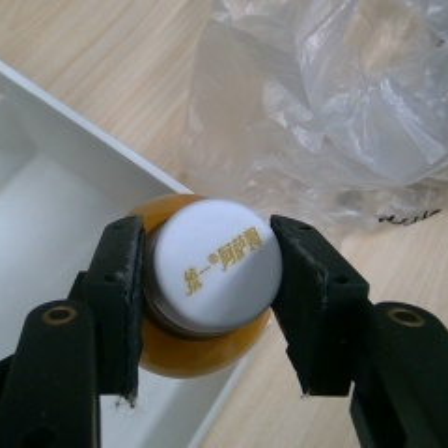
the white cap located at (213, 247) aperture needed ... 1.1 inches
